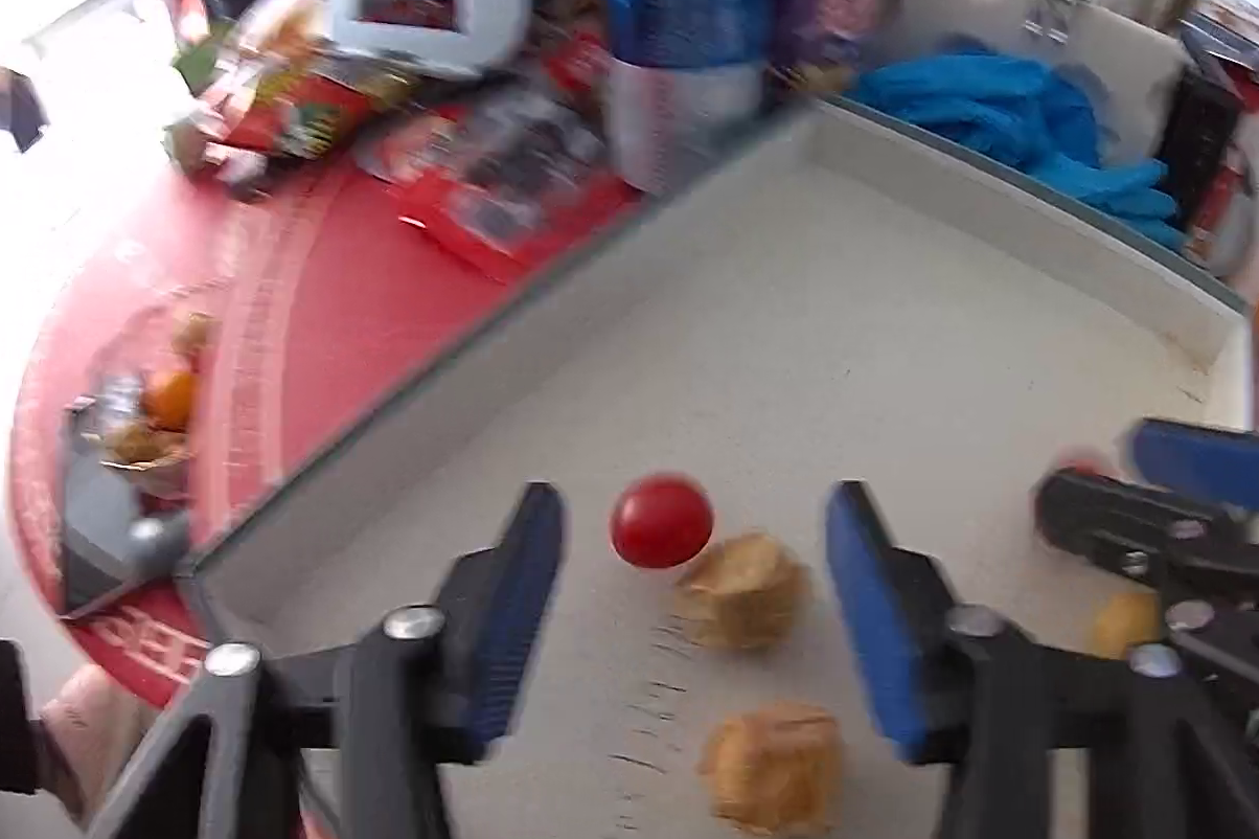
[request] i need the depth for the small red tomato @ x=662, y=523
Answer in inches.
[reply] 5.1 in.
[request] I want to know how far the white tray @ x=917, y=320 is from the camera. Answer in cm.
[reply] 21.4 cm.
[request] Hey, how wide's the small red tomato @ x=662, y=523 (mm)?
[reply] 23 mm.
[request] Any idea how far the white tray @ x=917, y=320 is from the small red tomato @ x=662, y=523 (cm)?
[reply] 12.7 cm.
